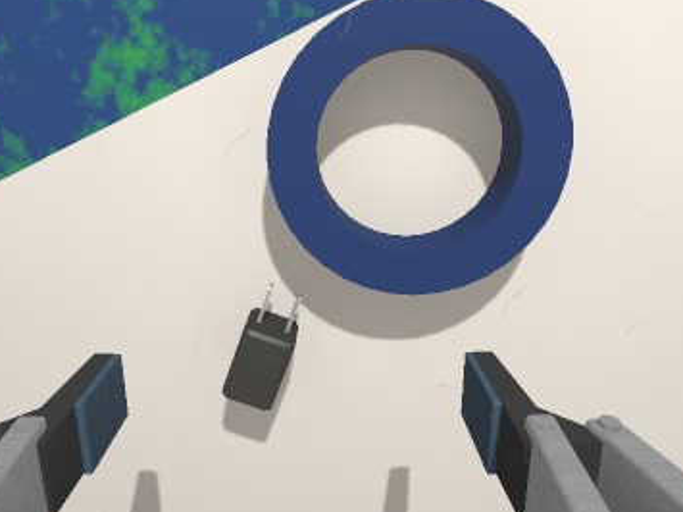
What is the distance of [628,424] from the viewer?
254 mm

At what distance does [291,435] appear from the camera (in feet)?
0.838

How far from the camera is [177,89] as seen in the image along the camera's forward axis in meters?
0.206

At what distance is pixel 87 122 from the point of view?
209 mm

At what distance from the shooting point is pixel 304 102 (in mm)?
185

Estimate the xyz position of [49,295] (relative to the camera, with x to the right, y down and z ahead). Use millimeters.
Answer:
(-135, 18, 232)

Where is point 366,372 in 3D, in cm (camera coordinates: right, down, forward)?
(1.1, 5.4, 24.5)

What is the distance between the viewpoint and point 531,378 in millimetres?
247

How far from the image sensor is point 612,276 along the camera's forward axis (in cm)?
23.2

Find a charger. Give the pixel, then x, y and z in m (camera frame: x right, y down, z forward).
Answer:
[262,357], at (-0.033, 0.041, 0.213)

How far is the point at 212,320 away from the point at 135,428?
7.1 cm

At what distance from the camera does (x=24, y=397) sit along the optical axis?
248 millimetres
